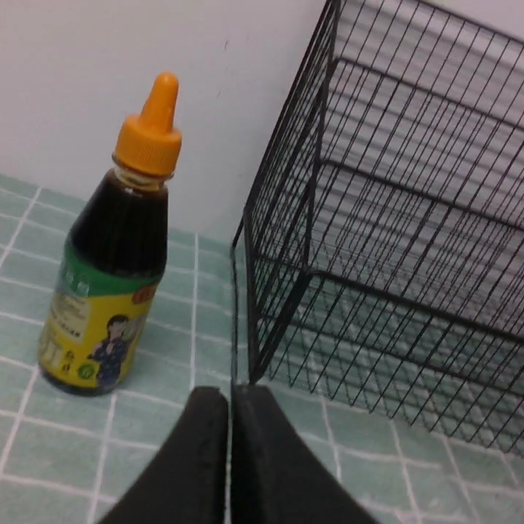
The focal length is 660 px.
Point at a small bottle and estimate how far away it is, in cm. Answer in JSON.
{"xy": [117, 237], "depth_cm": 33.9}
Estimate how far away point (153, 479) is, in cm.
8.3
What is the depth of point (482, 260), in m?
0.631
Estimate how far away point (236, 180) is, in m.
0.588
